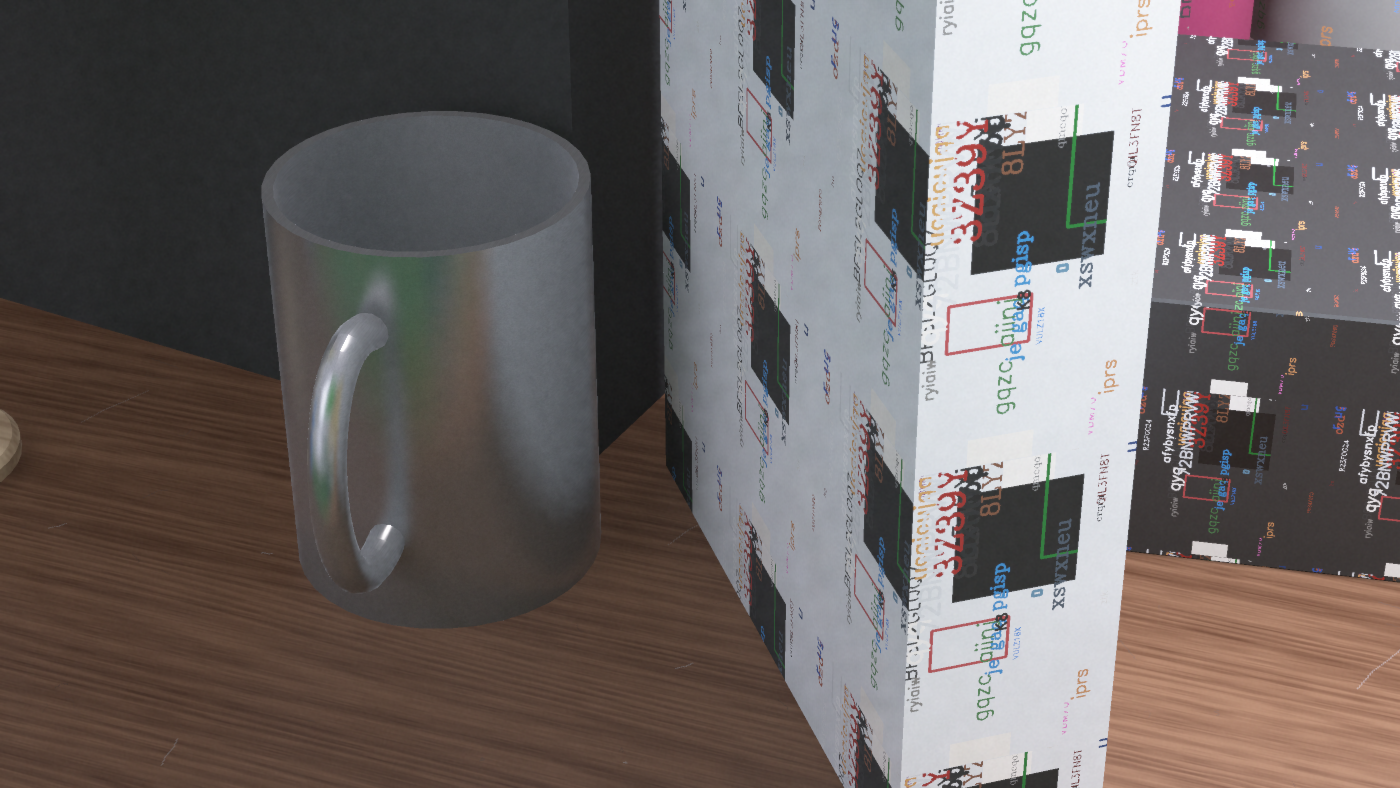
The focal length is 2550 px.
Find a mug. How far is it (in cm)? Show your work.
Position in the image: (437, 364)
Endpoints: (423, 112), (441, 628)
Size in the image = √((441 - 423)² + (628 - 112)²) = 516 px
True size ≈ 14.1 cm
Depth = focal length × true size / size in the image = 2550 × 14.1 / 516 = 69.7 cm
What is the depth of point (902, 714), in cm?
57.6
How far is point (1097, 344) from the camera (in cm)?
53.9
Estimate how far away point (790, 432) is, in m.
0.63
